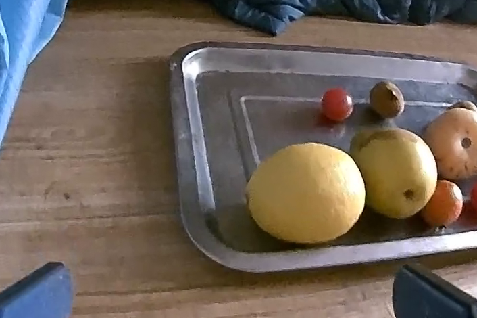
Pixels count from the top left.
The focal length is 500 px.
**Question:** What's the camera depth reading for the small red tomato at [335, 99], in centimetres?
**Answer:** approximately 35.7 cm

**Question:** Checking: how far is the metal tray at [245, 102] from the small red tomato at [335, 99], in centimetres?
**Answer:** approximately 6.6 cm

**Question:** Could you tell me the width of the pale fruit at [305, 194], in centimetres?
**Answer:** approximately 6.4 cm

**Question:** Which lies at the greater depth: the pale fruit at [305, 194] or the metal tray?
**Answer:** the metal tray

